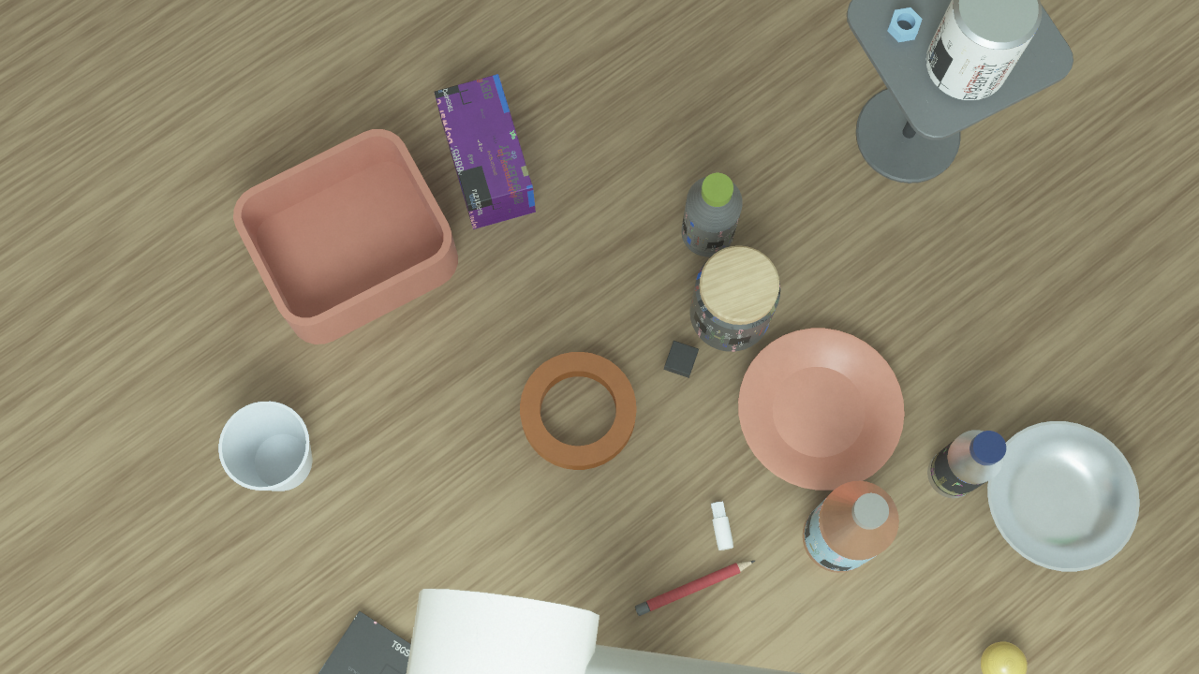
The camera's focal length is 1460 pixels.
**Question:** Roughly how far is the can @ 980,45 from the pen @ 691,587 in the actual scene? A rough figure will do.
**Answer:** 0.6 meters

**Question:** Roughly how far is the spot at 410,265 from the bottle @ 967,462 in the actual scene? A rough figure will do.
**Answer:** 0.6 meters

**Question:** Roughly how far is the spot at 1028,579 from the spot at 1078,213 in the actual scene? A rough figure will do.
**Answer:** 0.4 meters

